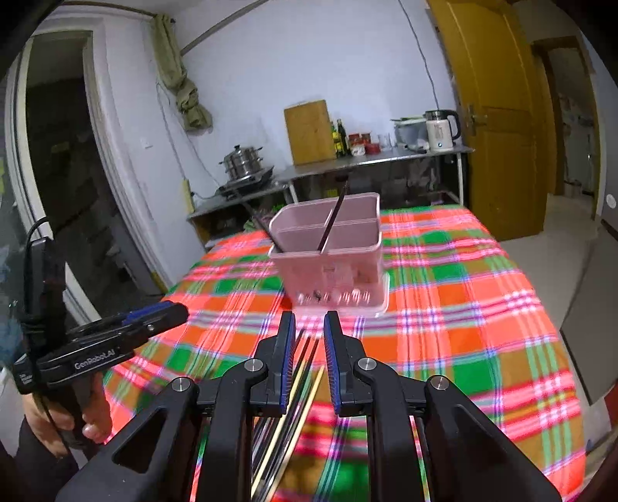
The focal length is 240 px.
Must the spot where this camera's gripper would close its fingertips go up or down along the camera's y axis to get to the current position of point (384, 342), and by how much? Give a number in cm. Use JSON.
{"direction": "down", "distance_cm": 6.6}

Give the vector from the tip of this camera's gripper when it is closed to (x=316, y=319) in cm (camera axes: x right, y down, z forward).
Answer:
(1.2, 5.1, 21.1)

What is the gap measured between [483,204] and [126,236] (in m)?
2.684

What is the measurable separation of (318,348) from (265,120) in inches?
66.76

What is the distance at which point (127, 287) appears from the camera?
87.33 inches

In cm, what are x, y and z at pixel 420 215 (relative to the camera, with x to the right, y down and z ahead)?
(28.4, -10.9, 54.0)

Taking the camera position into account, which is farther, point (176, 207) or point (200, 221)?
point (200, 221)

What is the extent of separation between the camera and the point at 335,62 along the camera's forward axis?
1.220 m

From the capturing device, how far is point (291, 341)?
9.6 centimetres

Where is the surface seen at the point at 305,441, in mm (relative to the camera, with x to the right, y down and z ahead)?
(-2, 184, 187)

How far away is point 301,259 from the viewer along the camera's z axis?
0.970 feet

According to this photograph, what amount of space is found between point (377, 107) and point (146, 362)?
1.785m

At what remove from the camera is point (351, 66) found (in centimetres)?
122.1

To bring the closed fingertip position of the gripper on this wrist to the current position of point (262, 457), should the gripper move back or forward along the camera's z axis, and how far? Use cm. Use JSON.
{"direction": "forward", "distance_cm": 4.6}

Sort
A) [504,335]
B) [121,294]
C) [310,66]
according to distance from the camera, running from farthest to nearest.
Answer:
[121,294], [310,66], [504,335]

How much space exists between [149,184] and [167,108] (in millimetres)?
616

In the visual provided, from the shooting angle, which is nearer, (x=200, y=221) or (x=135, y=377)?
(x=135, y=377)

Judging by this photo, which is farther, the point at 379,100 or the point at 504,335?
the point at 379,100

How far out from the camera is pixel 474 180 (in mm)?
1168

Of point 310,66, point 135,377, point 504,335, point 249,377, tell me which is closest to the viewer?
point 249,377

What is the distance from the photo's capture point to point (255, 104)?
1.450 metres

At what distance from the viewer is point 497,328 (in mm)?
212

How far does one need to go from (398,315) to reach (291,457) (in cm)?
22.2

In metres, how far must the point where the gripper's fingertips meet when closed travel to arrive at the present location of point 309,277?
0.184

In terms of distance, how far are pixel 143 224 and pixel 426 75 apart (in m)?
2.116

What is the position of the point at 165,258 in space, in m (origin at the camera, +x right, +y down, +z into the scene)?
(-0.893, -0.007, 1.303)

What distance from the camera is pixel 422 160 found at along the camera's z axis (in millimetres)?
1388
